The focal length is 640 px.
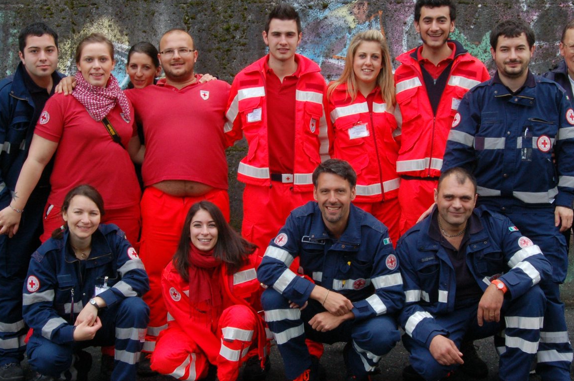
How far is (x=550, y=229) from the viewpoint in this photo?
3865mm

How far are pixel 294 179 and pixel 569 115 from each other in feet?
6.00

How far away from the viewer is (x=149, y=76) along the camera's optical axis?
4.86m

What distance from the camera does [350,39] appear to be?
579 centimetres

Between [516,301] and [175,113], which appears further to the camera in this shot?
[175,113]

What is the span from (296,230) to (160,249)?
3.41 feet

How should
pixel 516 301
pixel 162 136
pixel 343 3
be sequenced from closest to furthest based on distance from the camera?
1. pixel 516 301
2. pixel 162 136
3. pixel 343 3

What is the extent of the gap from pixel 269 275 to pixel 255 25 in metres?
2.76

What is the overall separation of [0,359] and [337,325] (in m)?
2.34

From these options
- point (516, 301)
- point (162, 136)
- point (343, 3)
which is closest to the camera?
point (516, 301)

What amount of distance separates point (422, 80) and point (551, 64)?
211 cm

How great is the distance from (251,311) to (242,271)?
26 centimetres

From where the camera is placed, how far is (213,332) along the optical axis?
4015 mm

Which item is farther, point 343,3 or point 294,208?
point 343,3

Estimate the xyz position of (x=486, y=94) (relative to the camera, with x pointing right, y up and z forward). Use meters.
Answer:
(1.26, 0.61, 4.00)

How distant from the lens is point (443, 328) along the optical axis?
3.70 metres

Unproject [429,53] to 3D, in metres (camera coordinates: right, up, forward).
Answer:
(1.00, 0.96, 4.46)

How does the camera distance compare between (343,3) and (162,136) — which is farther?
(343,3)

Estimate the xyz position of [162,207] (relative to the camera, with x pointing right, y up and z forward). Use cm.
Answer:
(-84, -12, 439)

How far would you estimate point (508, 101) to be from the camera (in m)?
3.92

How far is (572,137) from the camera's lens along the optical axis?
386cm

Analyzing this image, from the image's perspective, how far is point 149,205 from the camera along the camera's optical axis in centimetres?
442

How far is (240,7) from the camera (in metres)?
5.74
